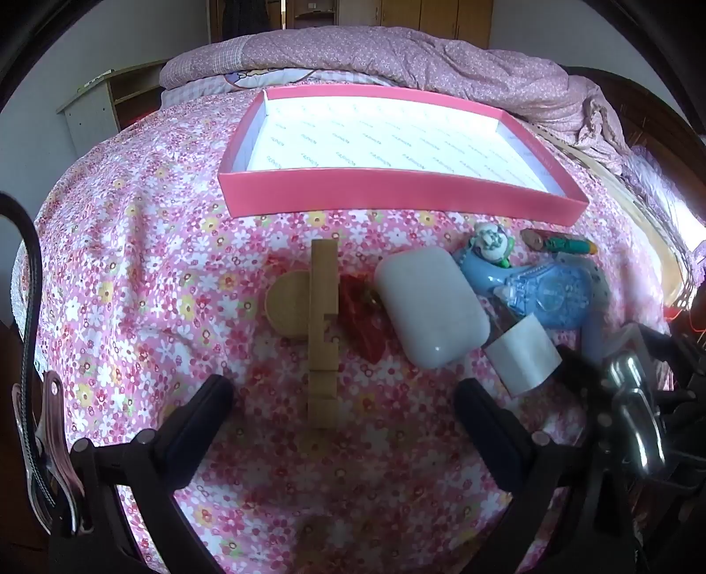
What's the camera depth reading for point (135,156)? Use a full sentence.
Point (135,156) lies at roughly 21.3 cm from the camera.
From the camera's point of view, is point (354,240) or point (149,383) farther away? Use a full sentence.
Of the two, point (149,383) and point (354,240), the farther is point (354,240).
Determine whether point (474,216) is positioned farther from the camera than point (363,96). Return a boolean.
False
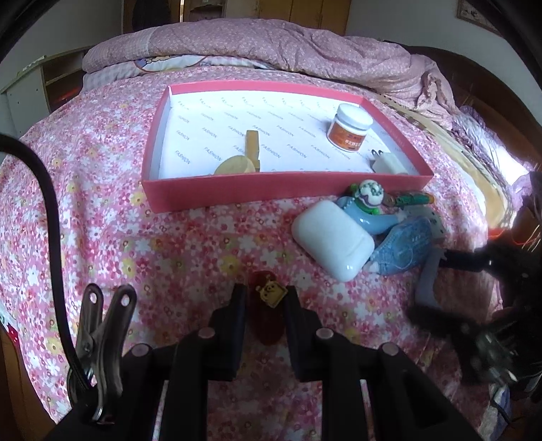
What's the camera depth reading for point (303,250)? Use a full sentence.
Point (303,250) lies at roughly 14.8 cm from the camera.
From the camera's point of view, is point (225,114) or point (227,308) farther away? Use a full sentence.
Of the two, point (227,308) and point (225,114), the farther is point (225,114).
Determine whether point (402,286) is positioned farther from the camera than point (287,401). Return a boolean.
True
